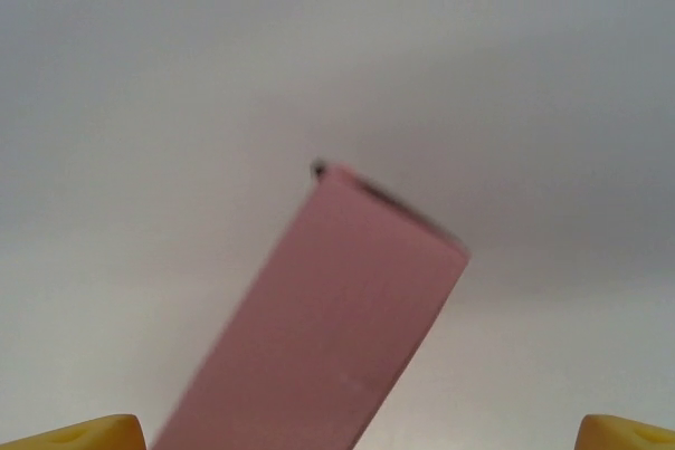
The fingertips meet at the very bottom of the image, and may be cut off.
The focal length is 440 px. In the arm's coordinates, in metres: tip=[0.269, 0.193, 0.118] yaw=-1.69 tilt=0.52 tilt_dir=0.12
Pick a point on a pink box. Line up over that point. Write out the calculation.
Pink box: pixel (359, 278)
Where the gripper would land: (370, 416)
Error right in the image ≈ -0.002 m
Error up in the image ≈ 0.033 m
Image right, in the arm's axes = (cos(yaw), sin(yaw)) = (cos(-1.69), sin(-1.69)) = (-0.119, -0.993)
Image up, in the arm's axes = (-sin(yaw), cos(yaw)) = (0.993, -0.119)
Move = error right * image right + error up * image up = -0.002 * (-0.119, -0.993) + 0.033 * (0.993, -0.119) = (0.033, -0.002) m
Goal = tip + move = (0.269, 0.193) + (0.033, -0.002) = (0.302, 0.191) m
Length of the move = sqrt(0.033^2 + (-0.002)^2) = 0.033 m
Lined up already (within 0.02 m)? 0.033 >= 0.02, so no
